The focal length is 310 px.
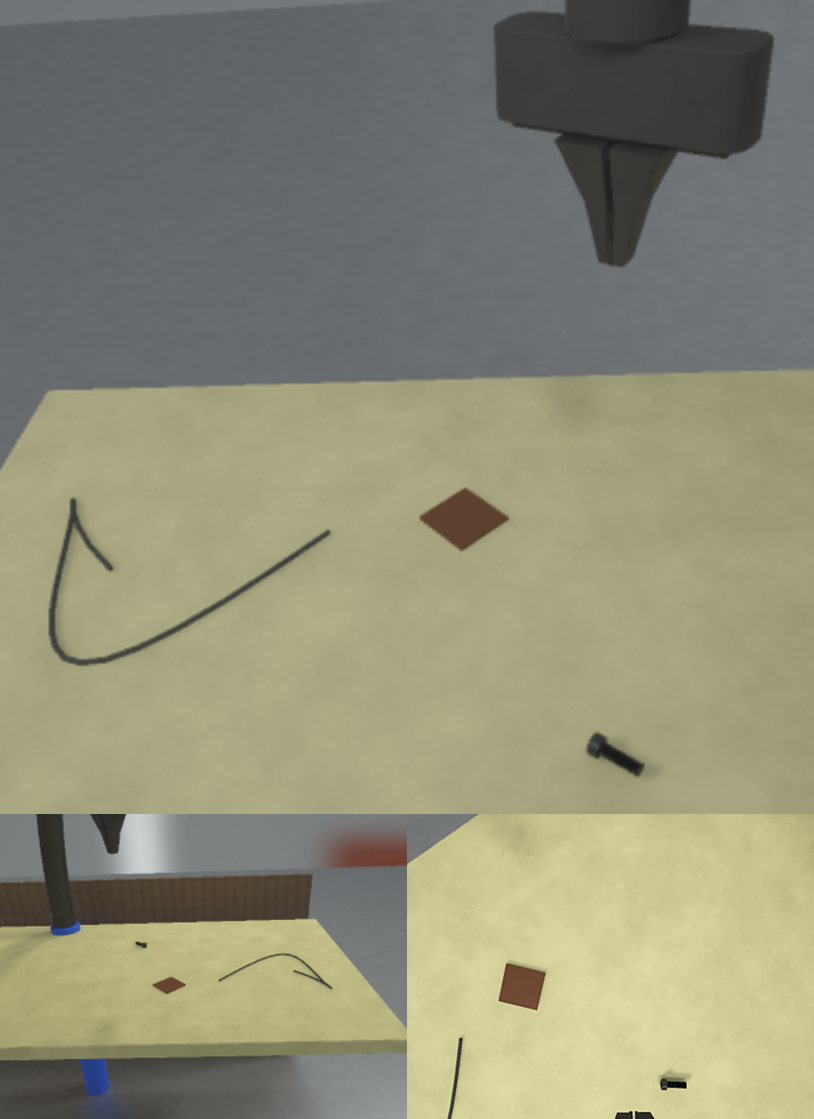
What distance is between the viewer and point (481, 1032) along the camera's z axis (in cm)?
43.7

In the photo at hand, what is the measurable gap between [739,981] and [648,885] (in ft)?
0.592

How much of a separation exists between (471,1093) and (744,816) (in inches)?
20.77

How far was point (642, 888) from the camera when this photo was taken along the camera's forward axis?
40.8cm

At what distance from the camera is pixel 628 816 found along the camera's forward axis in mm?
393

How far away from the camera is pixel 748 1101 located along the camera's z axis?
459mm

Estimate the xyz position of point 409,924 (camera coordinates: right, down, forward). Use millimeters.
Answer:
(-265, -55, 411)

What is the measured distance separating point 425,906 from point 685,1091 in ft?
1.437

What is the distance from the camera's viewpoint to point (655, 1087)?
0.454 metres

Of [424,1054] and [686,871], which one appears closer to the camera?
[686,871]

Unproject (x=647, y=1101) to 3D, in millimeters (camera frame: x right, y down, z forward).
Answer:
(54, 197, 457)

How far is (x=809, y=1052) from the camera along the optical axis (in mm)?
448

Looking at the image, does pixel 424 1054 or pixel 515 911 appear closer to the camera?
pixel 515 911

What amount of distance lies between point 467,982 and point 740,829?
1.342 feet

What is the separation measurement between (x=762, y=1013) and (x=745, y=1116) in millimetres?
158

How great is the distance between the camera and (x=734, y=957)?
1.391 feet

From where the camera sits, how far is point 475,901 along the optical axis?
1.336 feet

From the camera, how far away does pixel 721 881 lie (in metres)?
0.407

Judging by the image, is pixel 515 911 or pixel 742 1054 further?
pixel 742 1054

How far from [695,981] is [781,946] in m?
0.125

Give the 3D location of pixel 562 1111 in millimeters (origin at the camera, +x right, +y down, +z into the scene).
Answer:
(-70, 212, 458)
